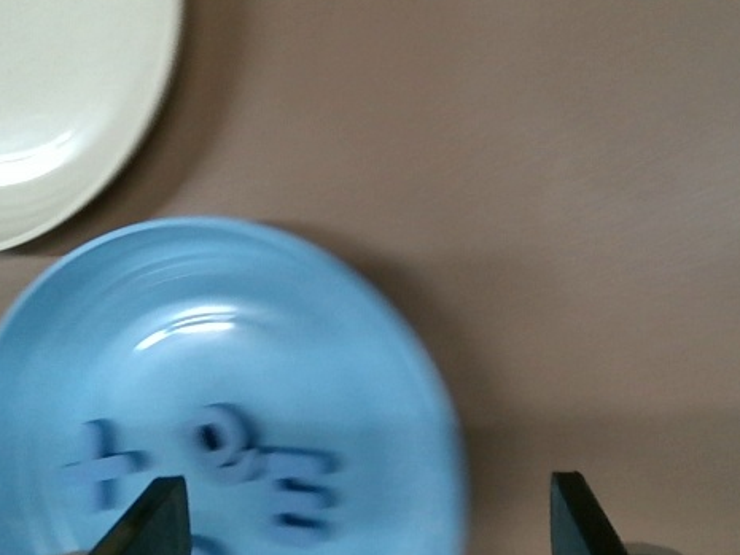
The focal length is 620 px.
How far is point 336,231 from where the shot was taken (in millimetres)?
248

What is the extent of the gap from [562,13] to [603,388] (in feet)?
0.468

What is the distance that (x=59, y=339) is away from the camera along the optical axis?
258 mm

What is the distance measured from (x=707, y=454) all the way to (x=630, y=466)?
0.091ft

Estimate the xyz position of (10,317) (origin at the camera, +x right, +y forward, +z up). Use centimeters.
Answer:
(-14.0, 24.9, -1.5)

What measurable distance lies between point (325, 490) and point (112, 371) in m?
0.102

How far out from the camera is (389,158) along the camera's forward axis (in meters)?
0.242

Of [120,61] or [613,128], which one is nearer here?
[613,128]

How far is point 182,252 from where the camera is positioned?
0.247m

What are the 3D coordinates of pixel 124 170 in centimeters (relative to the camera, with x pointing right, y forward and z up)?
(-10.4, 26.8, 4.6)

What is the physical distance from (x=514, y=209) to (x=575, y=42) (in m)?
0.067

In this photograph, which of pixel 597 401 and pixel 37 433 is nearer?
pixel 597 401

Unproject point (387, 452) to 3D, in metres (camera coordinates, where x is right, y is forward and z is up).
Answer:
(0.007, 0.240, -0.068)

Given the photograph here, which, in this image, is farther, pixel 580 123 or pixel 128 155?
pixel 128 155

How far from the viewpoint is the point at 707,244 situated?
0.710 ft

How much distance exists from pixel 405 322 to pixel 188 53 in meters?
0.144

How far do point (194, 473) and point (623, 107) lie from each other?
0.223 metres

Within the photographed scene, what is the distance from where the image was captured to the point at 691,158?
8.52 inches

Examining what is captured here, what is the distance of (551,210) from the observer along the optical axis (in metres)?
0.228

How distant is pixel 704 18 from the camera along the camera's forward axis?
213 mm

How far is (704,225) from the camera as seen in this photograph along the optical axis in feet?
0.710
